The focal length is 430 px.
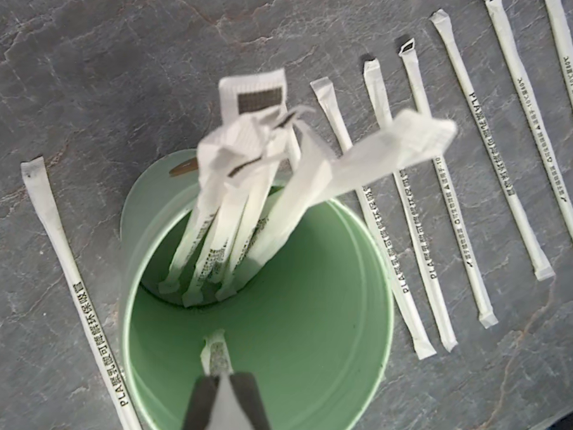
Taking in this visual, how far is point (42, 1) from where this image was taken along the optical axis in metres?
0.238

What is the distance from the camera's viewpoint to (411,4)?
335 mm

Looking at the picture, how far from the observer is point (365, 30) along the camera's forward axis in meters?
0.325

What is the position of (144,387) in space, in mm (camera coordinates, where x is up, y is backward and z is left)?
(-58, -158, 53)

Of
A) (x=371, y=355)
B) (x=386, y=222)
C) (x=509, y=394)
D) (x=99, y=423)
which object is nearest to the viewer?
(x=371, y=355)

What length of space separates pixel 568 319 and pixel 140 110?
1.367 feet

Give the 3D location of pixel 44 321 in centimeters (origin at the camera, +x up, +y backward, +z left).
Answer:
(-6.8, -27.6, 16.4)

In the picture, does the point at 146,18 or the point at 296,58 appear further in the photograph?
the point at 296,58

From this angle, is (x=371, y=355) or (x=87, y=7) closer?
(x=371, y=355)

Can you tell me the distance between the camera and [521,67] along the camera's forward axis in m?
0.375

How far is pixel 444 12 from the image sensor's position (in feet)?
1.135

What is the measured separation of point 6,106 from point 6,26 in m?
0.047

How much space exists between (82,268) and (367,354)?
0.632ft

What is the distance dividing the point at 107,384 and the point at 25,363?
57 millimetres

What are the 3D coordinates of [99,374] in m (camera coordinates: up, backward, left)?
(-0.104, -0.298, 0.133)

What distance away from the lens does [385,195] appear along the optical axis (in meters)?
0.356

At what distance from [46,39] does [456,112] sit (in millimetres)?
314

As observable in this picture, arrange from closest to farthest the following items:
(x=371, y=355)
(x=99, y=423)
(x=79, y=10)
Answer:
(x=371, y=355) < (x=79, y=10) < (x=99, y=423)

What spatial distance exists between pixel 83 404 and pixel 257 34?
27.4cm

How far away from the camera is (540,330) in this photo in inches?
17.32

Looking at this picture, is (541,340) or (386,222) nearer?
(386,222)

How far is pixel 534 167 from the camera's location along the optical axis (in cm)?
40.5

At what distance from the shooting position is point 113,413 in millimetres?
307
